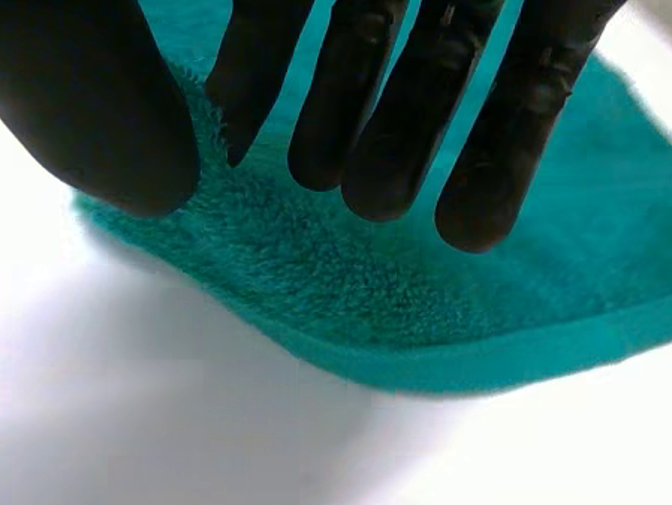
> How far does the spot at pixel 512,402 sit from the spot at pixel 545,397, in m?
0.016 m
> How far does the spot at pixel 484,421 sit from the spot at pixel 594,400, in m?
0.053 m
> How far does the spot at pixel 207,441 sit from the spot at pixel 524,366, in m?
0.113 m
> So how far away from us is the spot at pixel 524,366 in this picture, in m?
0.204 m
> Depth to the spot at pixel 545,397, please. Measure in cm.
20.3 cm
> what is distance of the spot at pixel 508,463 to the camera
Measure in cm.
18.0 cm
